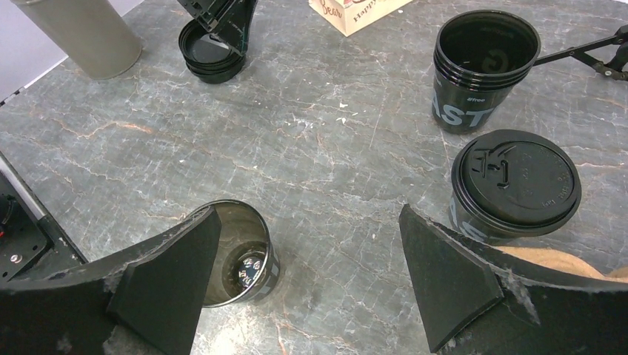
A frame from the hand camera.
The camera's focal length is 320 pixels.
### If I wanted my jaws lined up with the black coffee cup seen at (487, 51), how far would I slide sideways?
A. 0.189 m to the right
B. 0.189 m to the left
A. 0.189 m to the right

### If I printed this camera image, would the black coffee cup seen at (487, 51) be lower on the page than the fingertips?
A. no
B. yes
A. no

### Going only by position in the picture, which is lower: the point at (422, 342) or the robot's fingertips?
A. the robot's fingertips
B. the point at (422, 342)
B. the point at (422, 342)

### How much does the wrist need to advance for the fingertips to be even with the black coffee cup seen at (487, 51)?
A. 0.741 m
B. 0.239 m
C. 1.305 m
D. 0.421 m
B. 0.239 m

